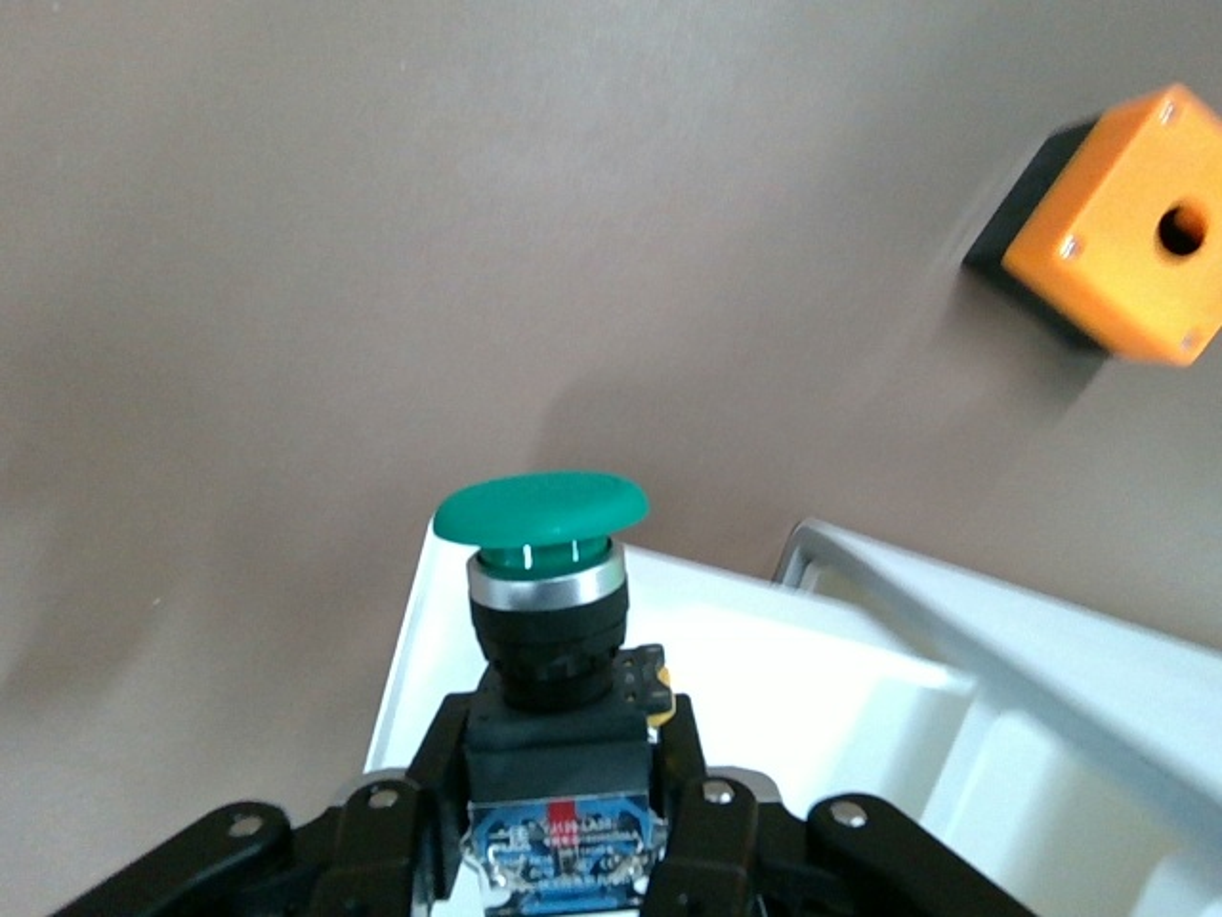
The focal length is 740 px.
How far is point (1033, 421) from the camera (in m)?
0.351
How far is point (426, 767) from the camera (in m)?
0.128
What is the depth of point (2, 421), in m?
0.310
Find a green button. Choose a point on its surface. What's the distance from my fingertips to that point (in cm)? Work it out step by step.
Where the fingertips would meet: pixel (566, 730), depth: about 16.4 cm
Green button: pixel (537, 526), depth: about 12.5 cm
Forward = object depth - fingertip depth = 12.5 - 16.4 = -3.9 cm
Right of the fingertips: about -0.2 cm
Down from the fingertips: about -4.9 cm
Total distance = sqrt(forward^2 + right^2 + down^2) = sqrt((-3.9)^2 + (-0.2)^2 + (-4.9)^2) = 6.3 cm
